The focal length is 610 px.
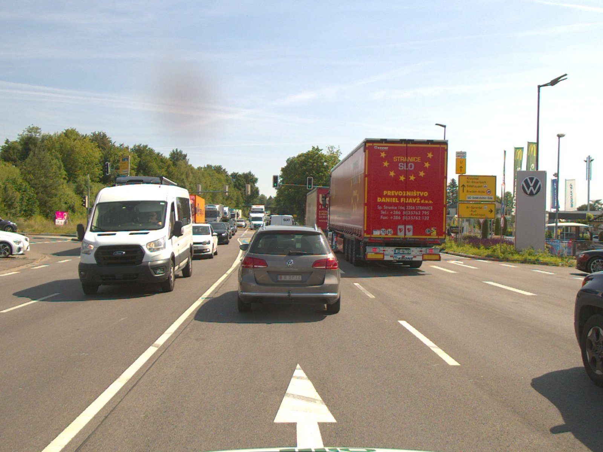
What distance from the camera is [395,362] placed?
6.82m

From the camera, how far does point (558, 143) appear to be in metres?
41.5

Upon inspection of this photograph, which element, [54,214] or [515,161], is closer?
[515,161]

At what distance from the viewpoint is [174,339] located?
7977 mm

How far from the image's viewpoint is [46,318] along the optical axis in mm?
10403

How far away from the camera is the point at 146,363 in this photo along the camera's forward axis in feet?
21.9

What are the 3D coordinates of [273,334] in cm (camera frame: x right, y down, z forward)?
(-40, 145, 853)

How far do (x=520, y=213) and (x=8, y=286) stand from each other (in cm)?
2250

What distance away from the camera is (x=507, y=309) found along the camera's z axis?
11.0 metres

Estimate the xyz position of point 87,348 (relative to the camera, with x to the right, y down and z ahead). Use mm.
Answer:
(-2605, 1420, 7395)

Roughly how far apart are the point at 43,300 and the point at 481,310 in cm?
880

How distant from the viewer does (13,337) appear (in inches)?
336

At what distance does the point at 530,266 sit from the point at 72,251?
80.1 ft

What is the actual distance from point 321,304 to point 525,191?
2211 cm

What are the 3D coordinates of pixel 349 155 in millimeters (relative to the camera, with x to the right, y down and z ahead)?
(1846, -2568, 23319)

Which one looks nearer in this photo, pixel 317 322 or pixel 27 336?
pixel 27 336

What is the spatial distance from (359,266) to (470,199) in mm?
16852

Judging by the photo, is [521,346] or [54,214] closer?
[521,346]

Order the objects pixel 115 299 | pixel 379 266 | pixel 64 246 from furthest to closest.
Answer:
pixel 64 246 > pixel 379 266 > pixel 115 299

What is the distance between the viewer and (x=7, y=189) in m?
58.5

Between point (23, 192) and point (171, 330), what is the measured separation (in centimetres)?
5904

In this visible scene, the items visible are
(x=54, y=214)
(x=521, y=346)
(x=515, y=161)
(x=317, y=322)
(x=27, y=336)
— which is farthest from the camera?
(x=54, y=214)

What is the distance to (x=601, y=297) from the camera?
5.78m
